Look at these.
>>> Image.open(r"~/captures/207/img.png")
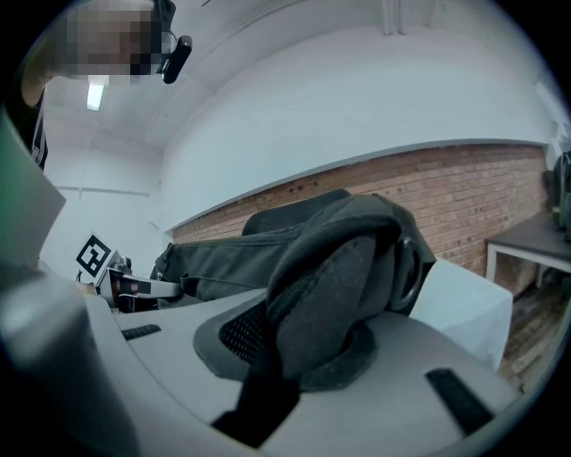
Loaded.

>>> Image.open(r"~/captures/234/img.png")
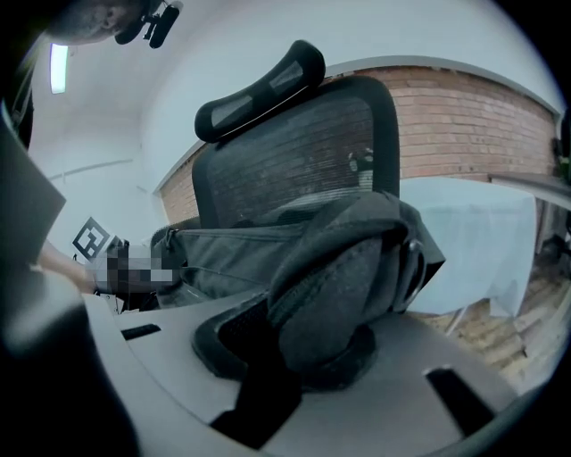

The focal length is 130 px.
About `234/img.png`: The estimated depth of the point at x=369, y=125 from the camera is 16.1 cm.
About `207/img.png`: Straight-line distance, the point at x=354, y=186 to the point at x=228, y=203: 108.2 cm.
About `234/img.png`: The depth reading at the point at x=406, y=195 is 56.5 cm.
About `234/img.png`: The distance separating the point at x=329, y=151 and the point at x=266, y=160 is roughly 12.3 cm.
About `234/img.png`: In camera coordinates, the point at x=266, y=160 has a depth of 25.0 cm.
